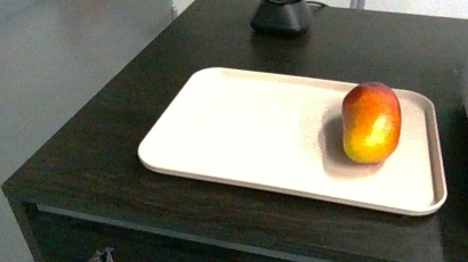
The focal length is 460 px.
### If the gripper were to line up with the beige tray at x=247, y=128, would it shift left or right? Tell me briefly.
Left, no doubt.

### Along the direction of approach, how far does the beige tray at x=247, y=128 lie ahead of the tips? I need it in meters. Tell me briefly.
Approx. 0.386 meters.

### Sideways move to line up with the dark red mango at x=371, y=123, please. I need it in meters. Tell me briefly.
Approximately 0.103 meters to the right.

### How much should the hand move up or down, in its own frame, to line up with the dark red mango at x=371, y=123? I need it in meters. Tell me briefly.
The gripper should go 0.129 meters down.

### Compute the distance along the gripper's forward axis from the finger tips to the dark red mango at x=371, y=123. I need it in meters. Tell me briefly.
I'd say 0.321 meters.

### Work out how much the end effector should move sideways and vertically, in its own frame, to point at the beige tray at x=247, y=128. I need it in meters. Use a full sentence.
It's 0.018 meters to the left and 0.167 meters down in the gripper's frame.

